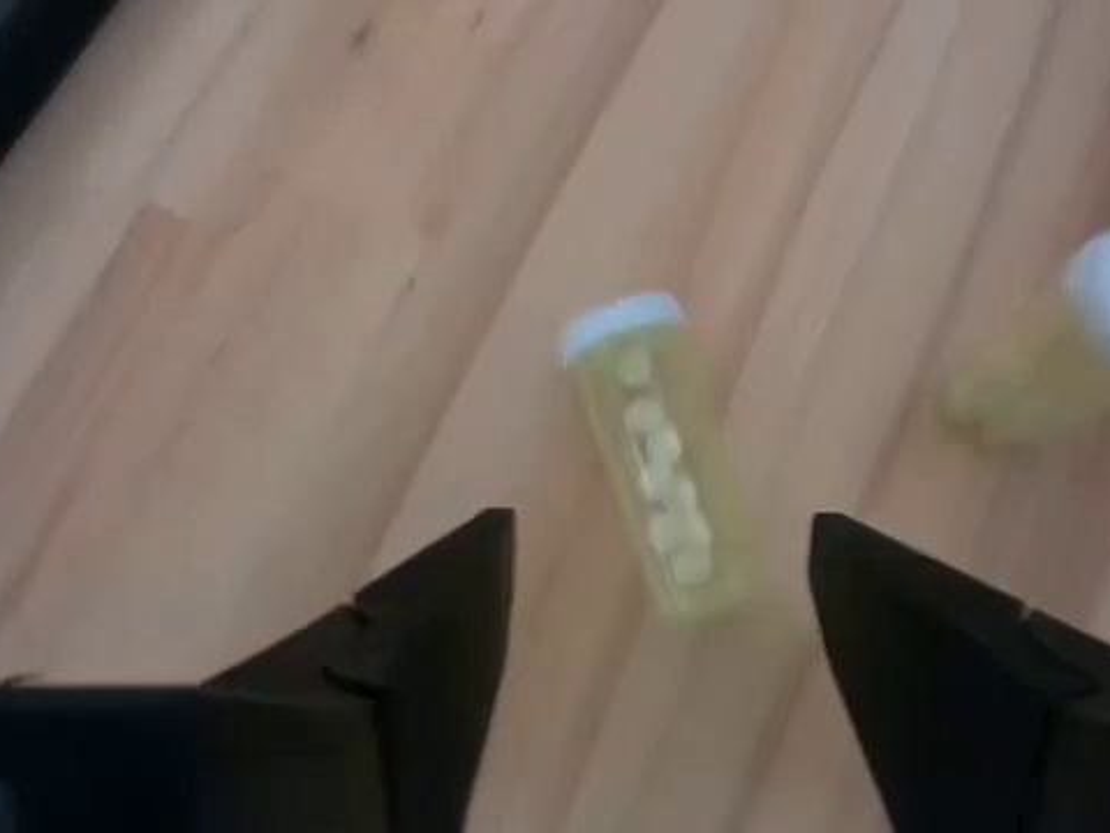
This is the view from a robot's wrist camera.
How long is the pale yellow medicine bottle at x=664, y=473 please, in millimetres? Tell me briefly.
In real life, the pale yellow medicine bottle at x=664, y=473 is about 70mm long.

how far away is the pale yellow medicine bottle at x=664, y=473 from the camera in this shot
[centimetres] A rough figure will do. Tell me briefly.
The camera sees the pale yellow medicine bottle at x=664, y=473 at a depth of 16cm.

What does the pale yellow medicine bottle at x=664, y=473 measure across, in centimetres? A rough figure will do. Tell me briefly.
The real width of the pale yellow medicine bottle at x=664, y=473 is roughly 2cm.

